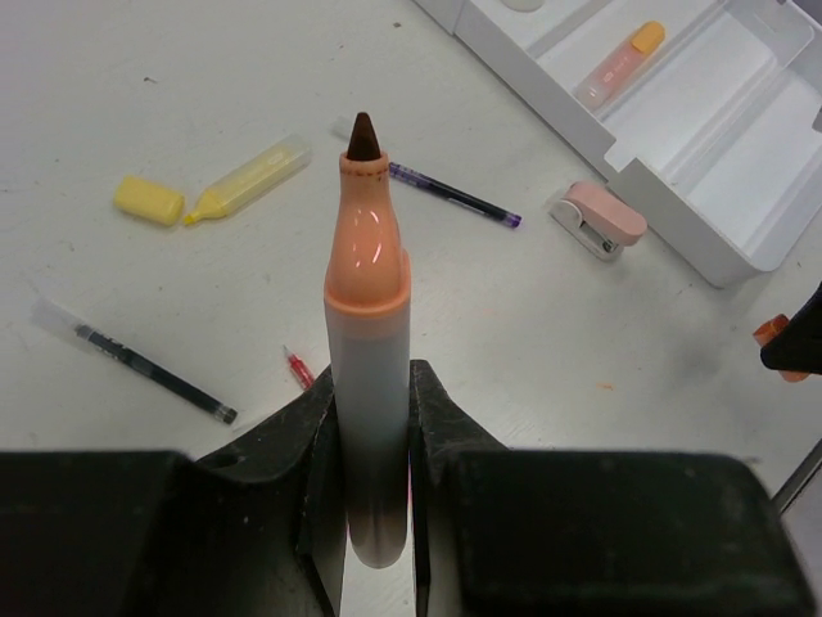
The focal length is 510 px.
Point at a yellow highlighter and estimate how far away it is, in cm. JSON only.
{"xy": [284, 160], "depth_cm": 36.5}
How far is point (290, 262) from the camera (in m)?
0.35
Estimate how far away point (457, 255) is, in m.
0.38
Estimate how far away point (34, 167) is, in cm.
34.0
